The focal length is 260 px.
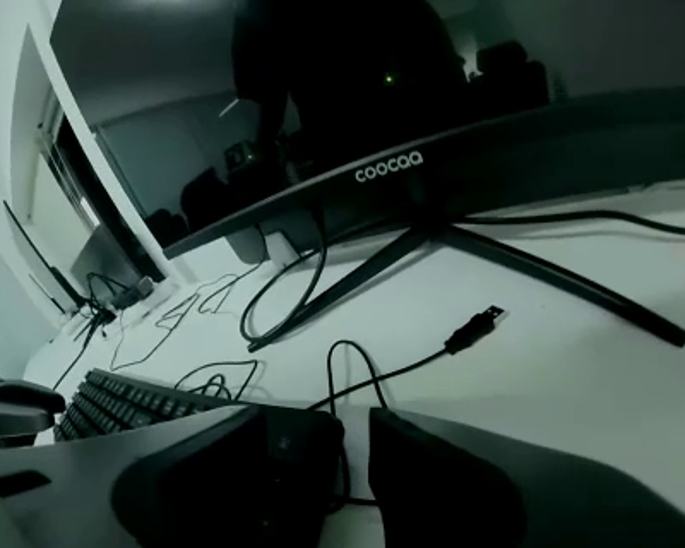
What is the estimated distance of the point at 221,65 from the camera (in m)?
0.146

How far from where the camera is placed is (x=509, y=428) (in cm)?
10.7

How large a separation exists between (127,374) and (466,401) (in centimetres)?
44.7

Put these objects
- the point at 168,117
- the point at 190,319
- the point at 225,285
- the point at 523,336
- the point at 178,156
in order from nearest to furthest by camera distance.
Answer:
the point at 523,336, the point at 168,117, the point at 178,156, the point at 190,319, the point at 225,285

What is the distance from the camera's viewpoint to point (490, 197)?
0.765ft

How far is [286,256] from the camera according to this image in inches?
14.41

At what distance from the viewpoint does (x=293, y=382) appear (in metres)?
0.189

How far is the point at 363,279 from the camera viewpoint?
243 millimetres

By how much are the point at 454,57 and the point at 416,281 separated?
16.9 centimetres

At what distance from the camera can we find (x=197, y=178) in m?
0.213

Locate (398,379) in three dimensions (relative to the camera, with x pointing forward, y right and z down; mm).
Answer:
(158, 36, 67)

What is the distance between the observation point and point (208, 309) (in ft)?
1.267

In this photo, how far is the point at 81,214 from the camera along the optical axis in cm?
106.0

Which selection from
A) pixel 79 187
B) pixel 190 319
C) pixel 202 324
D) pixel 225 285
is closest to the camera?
pixel 202 324

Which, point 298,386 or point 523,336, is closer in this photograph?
point 523,336

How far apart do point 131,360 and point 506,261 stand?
0.535m

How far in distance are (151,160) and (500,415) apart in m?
0.354

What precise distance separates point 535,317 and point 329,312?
16.8cm

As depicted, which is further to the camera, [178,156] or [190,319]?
[190,319]

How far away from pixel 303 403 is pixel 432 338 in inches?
3.95

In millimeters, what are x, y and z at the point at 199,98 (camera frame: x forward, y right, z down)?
(165, -109, -141)

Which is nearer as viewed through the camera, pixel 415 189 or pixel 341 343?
pixel 341 343

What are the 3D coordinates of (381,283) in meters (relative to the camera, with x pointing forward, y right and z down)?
(0.250, 0.037, 0.009)
